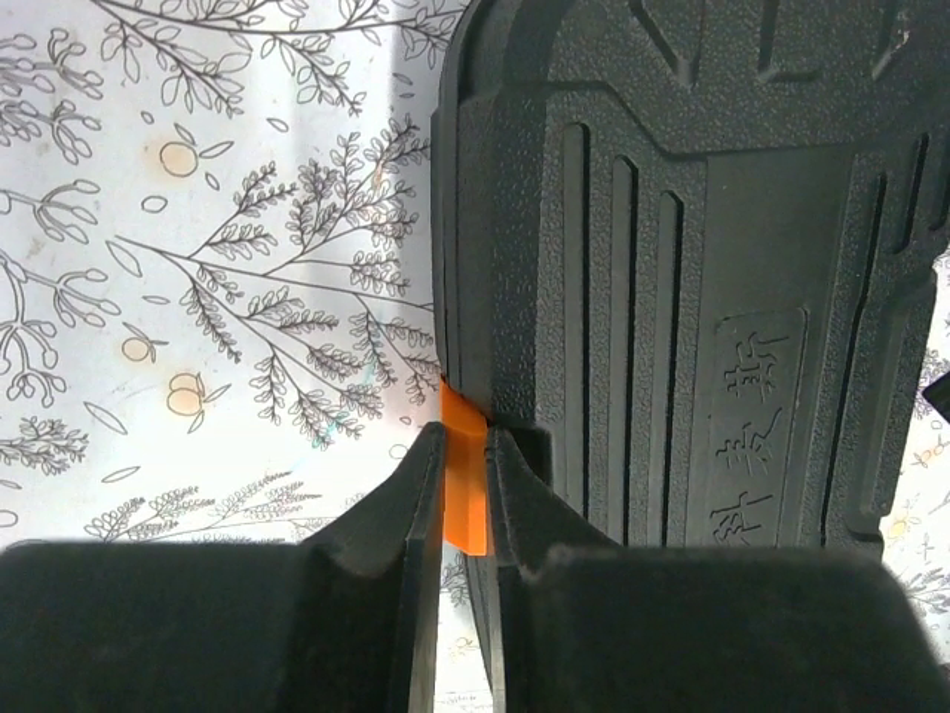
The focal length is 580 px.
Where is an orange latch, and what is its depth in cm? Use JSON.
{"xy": [466, 482], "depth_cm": 14.0}
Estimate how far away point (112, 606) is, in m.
0.032
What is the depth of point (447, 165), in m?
0.136
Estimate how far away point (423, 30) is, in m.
0.162
